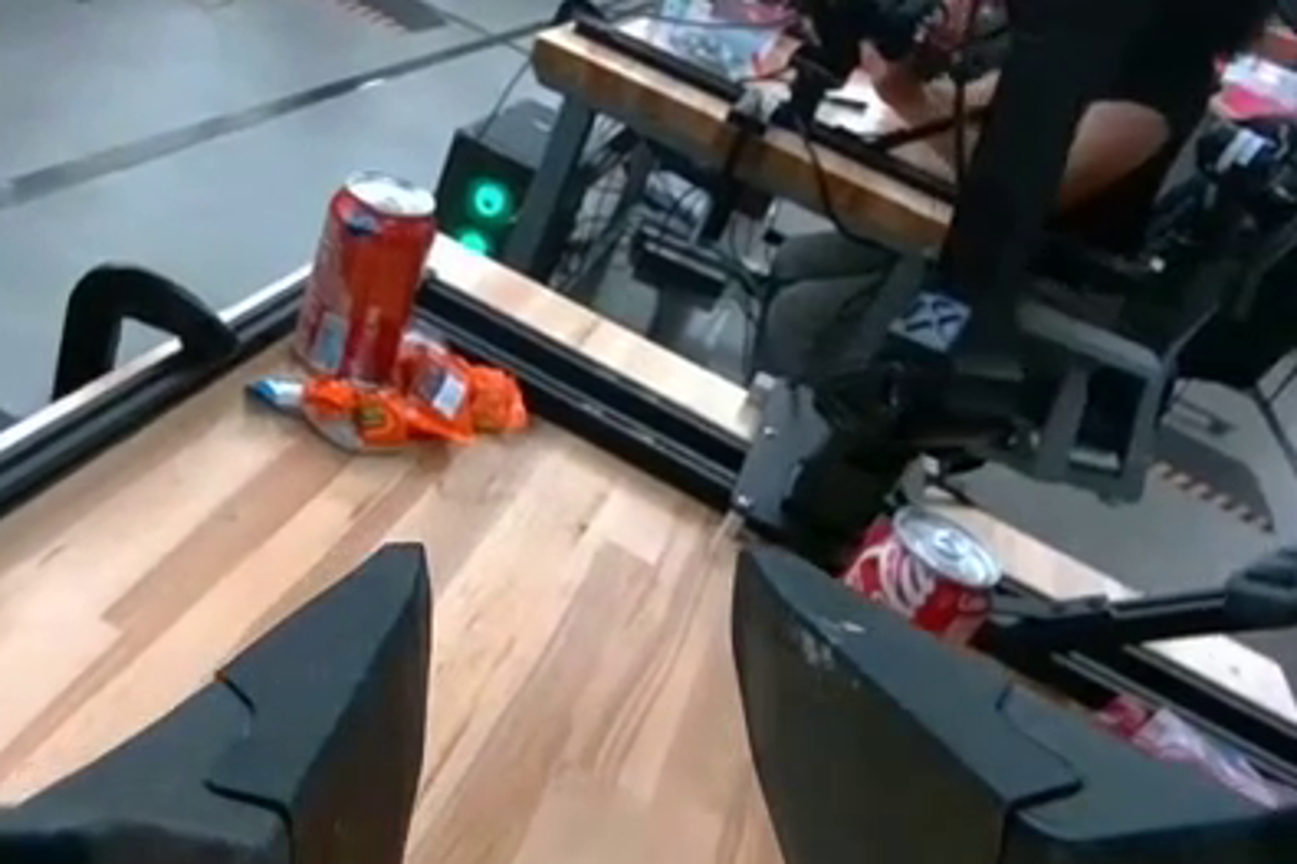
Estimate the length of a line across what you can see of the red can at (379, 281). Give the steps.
True size ≈ 6.0 cm
Edges: (316, 263), (414, 291)
Apparent size = √((414 − 316)² + (291 − 263)²) = 102 px
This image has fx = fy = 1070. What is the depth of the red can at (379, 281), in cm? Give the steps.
Depth = focal length × true size ÷ apparent size = 1070 × 6.0 ÷ 102 = 62.9 cm
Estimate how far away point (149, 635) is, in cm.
46.6
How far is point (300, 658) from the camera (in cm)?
7.7
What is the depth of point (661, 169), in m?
2.913
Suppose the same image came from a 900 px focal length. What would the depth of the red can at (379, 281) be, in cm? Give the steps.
Depth = focal length × true size ÷ apparent size = 900 × 6.0 ÷ 102 = 52.9 cm
